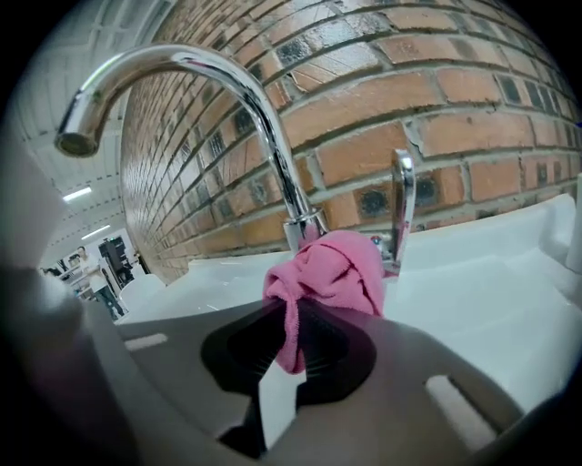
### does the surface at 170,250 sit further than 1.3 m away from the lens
nope

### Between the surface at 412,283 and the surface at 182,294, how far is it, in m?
0.486 m

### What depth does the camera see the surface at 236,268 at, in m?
0.286 m

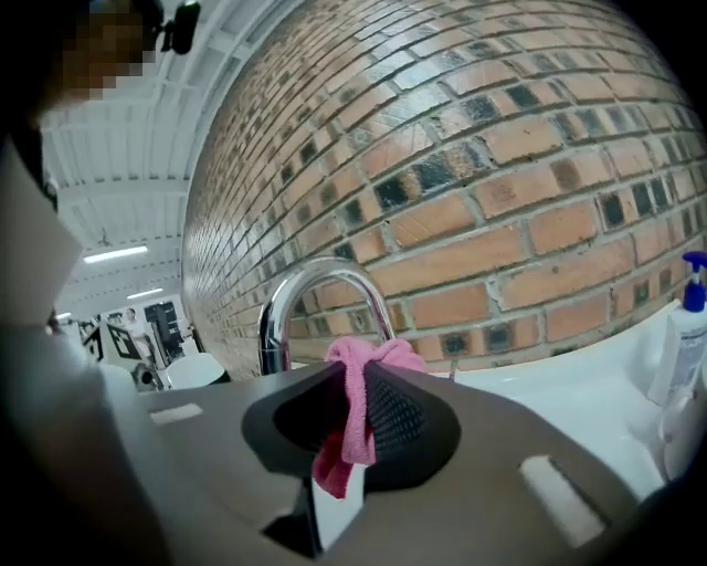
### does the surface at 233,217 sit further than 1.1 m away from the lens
nope

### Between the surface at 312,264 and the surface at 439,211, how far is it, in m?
0.178 m

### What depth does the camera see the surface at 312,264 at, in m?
0.132 m

